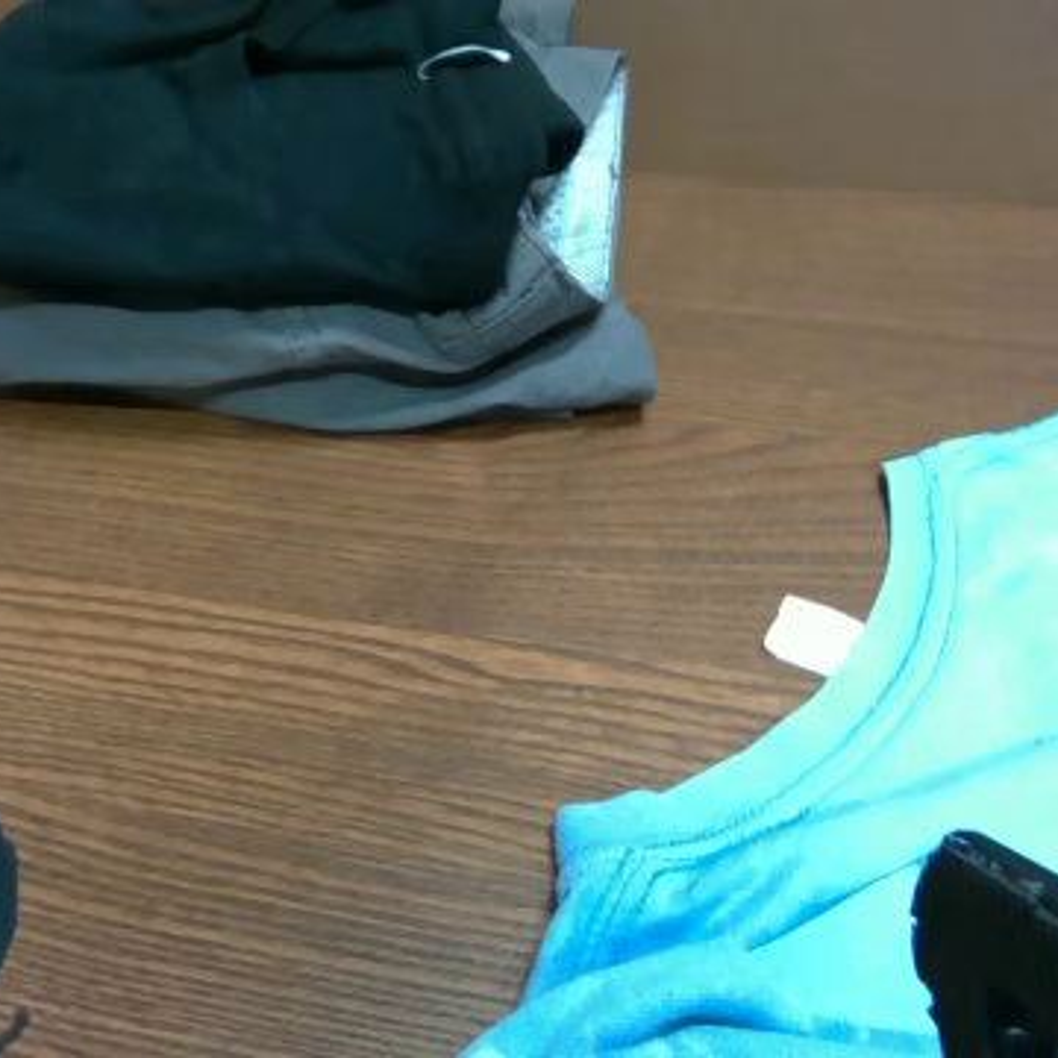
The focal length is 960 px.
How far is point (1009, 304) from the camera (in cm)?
43.5
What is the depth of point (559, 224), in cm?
39.0
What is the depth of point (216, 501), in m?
0.324
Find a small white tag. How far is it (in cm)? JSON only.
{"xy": [812, 633], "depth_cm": 28.2}
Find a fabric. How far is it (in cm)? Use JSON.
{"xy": [198, 157], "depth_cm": 32.3}
